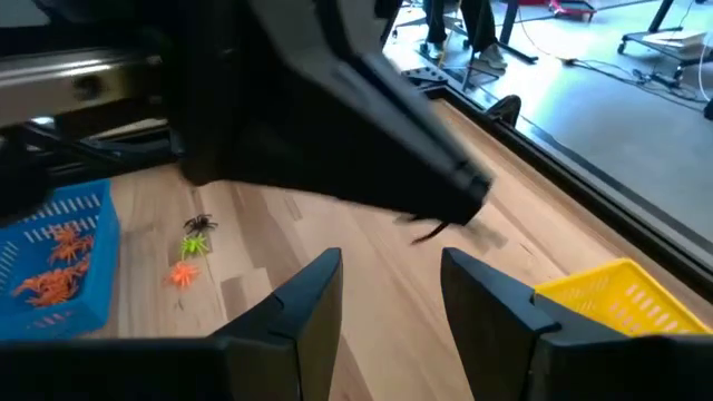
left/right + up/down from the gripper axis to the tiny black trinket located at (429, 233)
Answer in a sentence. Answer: Aligning the claw with the tiny black trinket located at (429, 233) in gripper coordinates takes 0.06 m to the right and 0.11 m down.
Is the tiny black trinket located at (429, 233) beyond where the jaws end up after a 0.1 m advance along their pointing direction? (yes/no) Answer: Yes.
